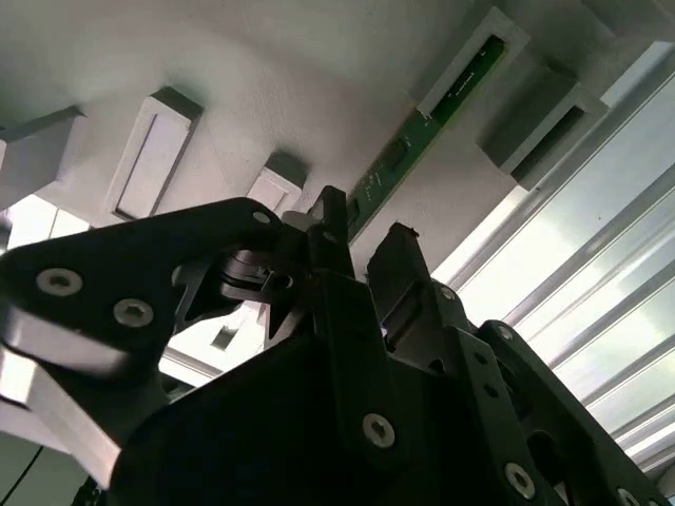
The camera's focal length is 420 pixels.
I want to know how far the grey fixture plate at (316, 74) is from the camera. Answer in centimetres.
Approximately 15.1 cm

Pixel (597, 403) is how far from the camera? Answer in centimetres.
Approximately 24.5 cm

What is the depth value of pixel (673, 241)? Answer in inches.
Approximately 7.5 in

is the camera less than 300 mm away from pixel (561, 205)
Yes

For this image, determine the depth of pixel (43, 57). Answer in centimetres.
Approximately 15.1 cm

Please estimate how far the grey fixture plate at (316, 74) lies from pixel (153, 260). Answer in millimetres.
Approximately 100 mm

